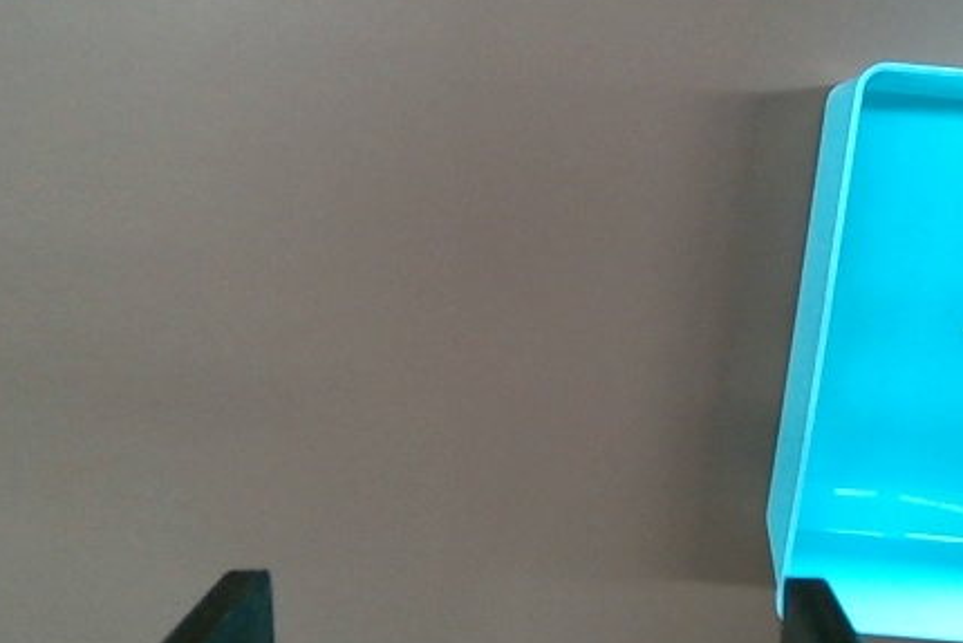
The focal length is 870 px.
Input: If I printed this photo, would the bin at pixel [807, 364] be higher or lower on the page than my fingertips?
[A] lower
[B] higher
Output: B
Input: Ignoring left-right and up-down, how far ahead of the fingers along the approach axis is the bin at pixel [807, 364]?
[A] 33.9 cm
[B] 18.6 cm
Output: A
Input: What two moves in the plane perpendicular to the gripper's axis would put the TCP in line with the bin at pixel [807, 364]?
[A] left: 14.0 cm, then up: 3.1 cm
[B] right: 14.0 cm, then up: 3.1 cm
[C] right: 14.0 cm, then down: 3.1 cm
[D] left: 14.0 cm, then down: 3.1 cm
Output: C
